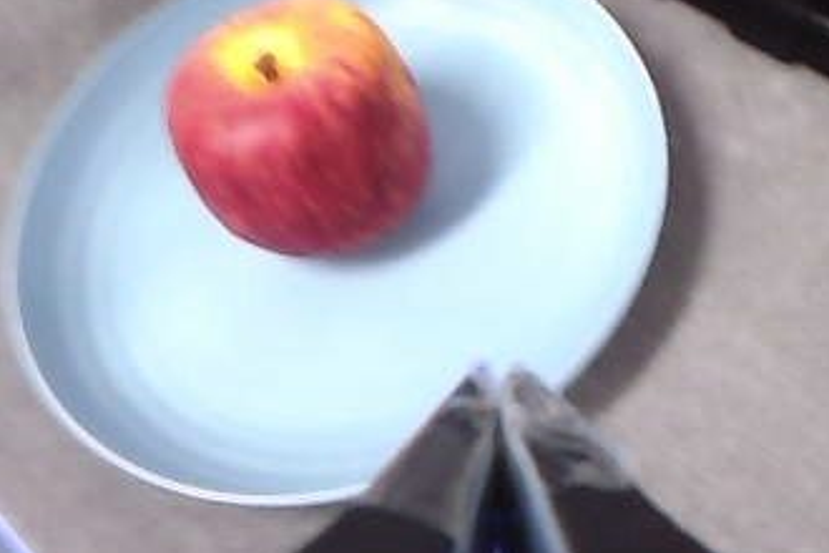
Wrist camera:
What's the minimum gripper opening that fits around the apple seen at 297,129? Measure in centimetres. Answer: About 6.6 centimetres.
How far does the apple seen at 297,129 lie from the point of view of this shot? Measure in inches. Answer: About 11.5 inches.
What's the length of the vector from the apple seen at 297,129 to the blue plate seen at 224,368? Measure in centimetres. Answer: The distance is about 8.3 centimetres.
